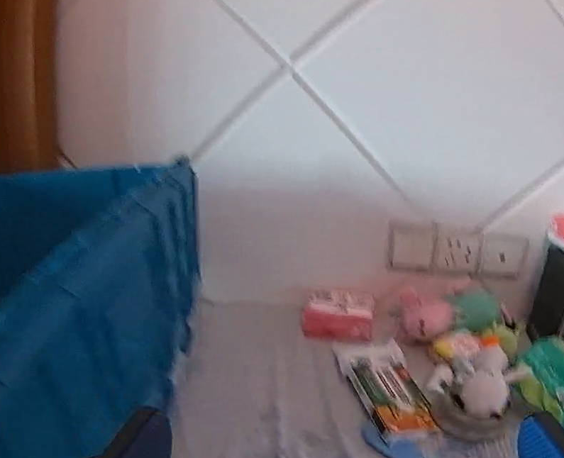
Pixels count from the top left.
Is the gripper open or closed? The gripper is open, with its fingers far apart at the bottom corners.
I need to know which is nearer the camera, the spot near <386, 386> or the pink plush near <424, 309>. I'd say the spot near <386, 386>.
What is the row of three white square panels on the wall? Wall sockets or switches
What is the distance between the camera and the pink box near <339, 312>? Its depth is about 697mm.
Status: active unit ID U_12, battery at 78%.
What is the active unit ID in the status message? U_12
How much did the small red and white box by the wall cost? I can't tell its price from the photo.
